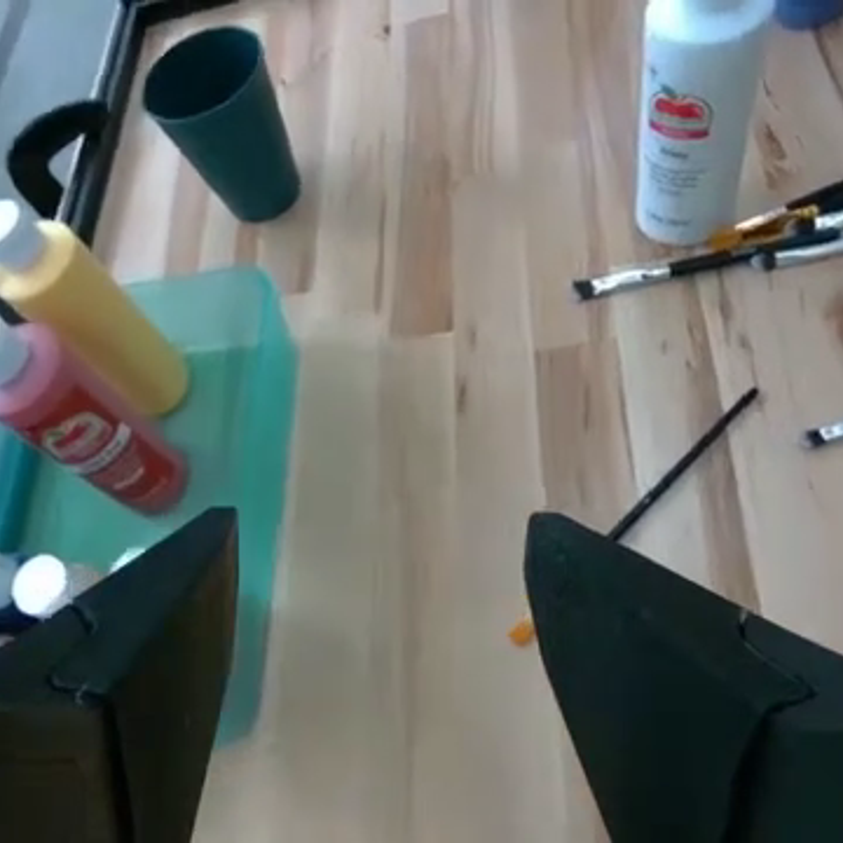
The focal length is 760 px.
Operator: In a horizontally flipped, selfie-style version of this photo, is the yellow-orange bottle located at (x=57, y=284) on the right or left?
Robot: right
Operator: If the yellow-orange bottle located at (x=57, y=284) and the dark cup located at (x=237, y=106) traded places, would the yellow-orange bottle located at (x=57, y=284) then be on the right or left of the dark cup located at (x=237, y=106) in the photo?
Robot: right
Operator: The dark cup located at (x=237, y=106) would fall on which page of a book spread, left or right, if the image is printed as-is?
Robot: left
Operator: Which way does the red bottle located at (x=40, y=389) travel if it's shoved inward, toward the photo's middle, left or right?
Robot: right
